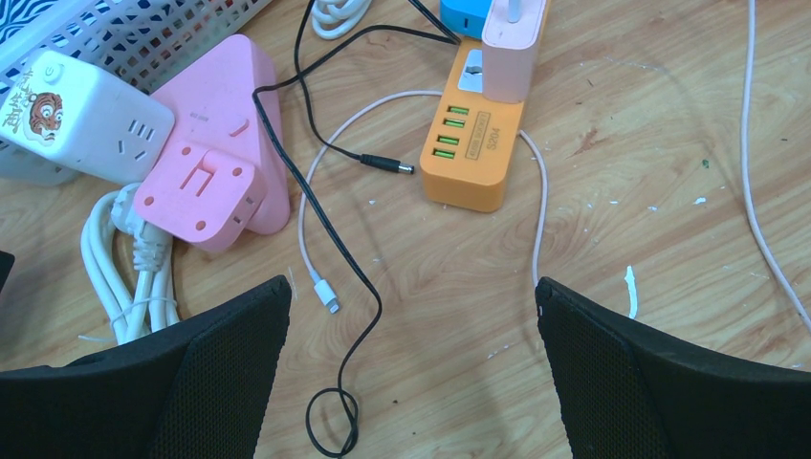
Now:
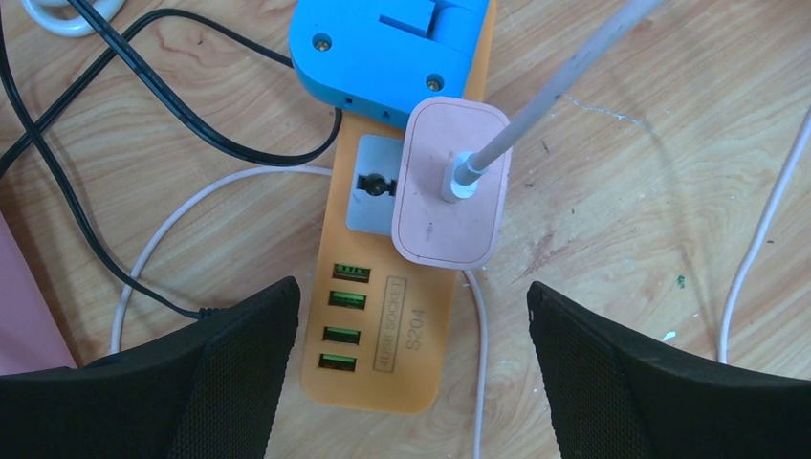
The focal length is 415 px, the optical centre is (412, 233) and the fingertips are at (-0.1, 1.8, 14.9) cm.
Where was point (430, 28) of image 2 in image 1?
out of view
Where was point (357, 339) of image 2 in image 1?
[457, 142]
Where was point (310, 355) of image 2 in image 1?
[427, 149]
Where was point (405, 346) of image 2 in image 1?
[486, 147]
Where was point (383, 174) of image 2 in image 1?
[480, 65]
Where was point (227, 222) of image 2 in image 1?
[385, 119]
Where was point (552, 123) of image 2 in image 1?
[594, 71]
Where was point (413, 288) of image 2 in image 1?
[494, 117]
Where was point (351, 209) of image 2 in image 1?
[461, 81]
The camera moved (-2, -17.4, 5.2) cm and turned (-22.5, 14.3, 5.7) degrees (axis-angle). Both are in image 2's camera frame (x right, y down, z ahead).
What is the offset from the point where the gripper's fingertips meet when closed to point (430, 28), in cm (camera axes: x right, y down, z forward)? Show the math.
Match in image 1: out of view, so can't triangulate
Depth by eye ≈ 13.3 cm
Right of the camera = (x − centre x) × depth ÷ focal length = (430 − 412) × 13.3 ÷ 415 = 0.6 cm
Down from the camera = (y − centre y) × depth ÷ focal length = (28 − 233) × 13.3 ÷ 415 = -6.6 cm
Offset = (right, down, depth) − fingertips = (0.6, -6.6, 13.3) − (-0.1, 1.8, 14.9) = (0.7, -8.4, -1.6) cm
Is that point where the fingertips would close? no
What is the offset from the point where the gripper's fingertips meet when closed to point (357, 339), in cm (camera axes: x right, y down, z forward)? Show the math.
Match in image 1: (457, 142)
Lens distortion: small
With the camera's turn undone = (457, 142) rotated by (22.5, -14.3, -5.7) degrees = (330, -58)
Parallax in y = -58 − 339 = -397 px
Pixels from centre = -58 − 233 = -291 px
Depth = (focal length × move down − pixels from centre × move ahead) ÷ parallax = (415 × (-17.4) − (-291) × 5.2) ÷ (-397) = (-7221 − (-1513.2)) ÷ (-397) = -5707.8 ÷ (-397) = 14.4 cm
Right of the camera = (x − centre x) × depth ÷ focal length = (357 − 412) × 14.4 ÷ 415 = -1.9 cm
Down from the camera = (y − centre y) × depth ÷ focal length = (339 − 233) × 14.4 ÷ 415 = 3.7 cm
Offset = (right, down, depth) − fingertips = (-1.9, 3.7, 14.4) − (-0.1, 1.8, 14.9) = (-1.8, 1.9, -0.5) cm
Is that point where the fingertips would close? yes
